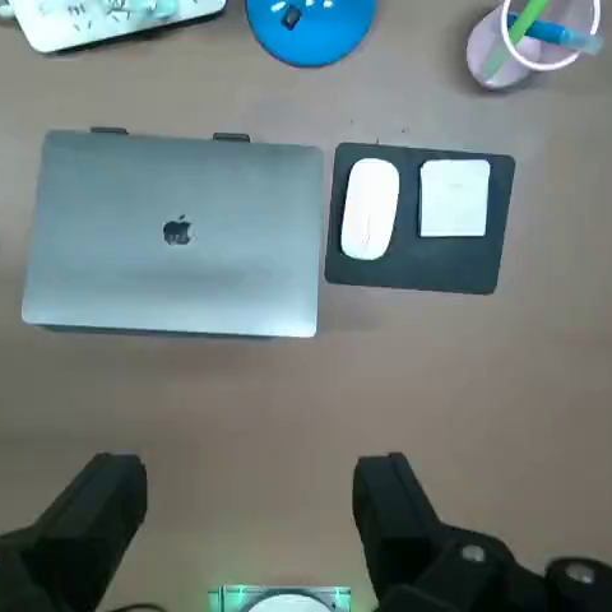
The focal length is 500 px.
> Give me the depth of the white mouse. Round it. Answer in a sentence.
The white mouse is at a depth of 0.55 metres.
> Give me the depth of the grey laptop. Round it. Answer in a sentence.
The grey laptop is at a depth of 0.52 metres.
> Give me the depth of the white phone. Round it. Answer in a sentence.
The white phone is at a depth of 0.56 metres.
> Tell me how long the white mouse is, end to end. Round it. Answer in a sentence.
The longest visible dimension of the white mouse is 0.11 metres.
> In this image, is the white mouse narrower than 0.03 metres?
No.
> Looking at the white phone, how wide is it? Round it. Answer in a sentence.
From the image, the width of the white phone is estimated at 0.08 metres.
